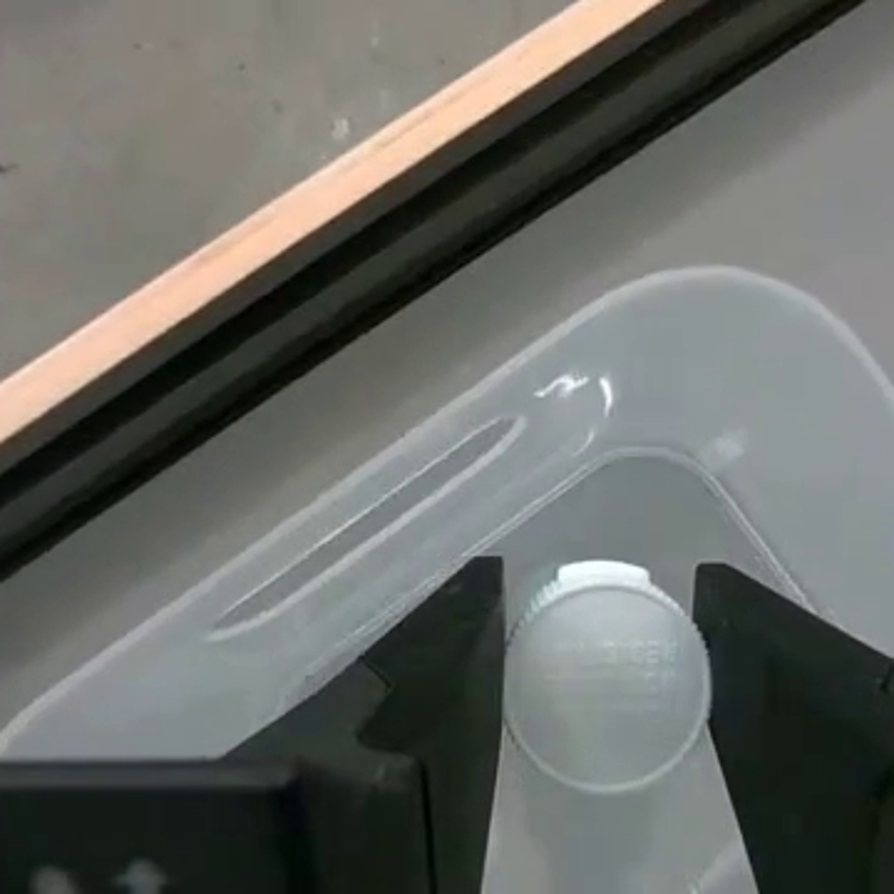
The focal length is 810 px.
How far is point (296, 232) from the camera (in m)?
0.183
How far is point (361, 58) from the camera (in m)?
0.877
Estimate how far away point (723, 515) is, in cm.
18.2
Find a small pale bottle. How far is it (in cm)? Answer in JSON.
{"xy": [597, 691], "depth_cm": 9.9}
